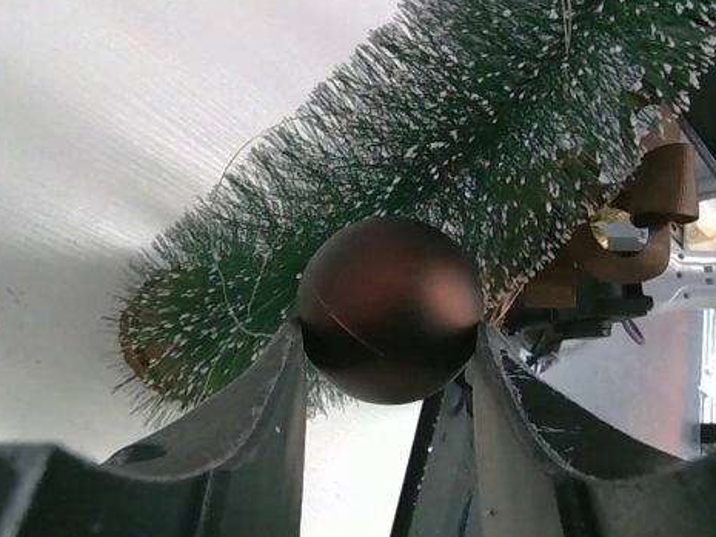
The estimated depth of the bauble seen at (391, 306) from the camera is 13.4 cm.
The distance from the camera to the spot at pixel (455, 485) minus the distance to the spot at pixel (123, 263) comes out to 13.3 cm.
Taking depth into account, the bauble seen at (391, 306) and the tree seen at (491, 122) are 7.3 cm apart.
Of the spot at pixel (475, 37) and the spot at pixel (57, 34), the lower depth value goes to the spot at pixel (475, 37).
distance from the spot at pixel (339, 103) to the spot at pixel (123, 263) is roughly 23.7 cm
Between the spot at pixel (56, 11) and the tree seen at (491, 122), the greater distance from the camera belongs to the spot at pixel (56, 11).
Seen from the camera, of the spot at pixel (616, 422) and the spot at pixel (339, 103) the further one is the spot at pixel (616, 422).
